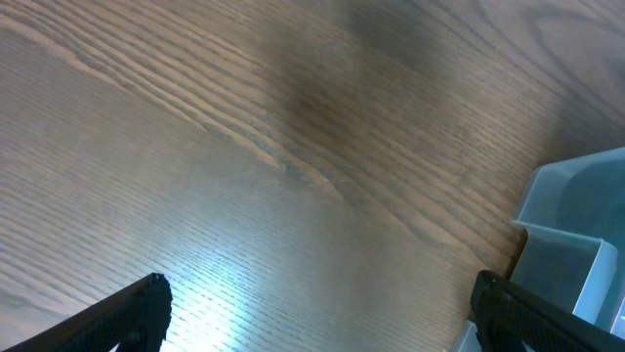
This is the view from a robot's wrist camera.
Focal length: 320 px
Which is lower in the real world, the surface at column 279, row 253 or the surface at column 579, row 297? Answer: the surface at column 279, row 253
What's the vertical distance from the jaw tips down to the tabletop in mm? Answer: 191 mm
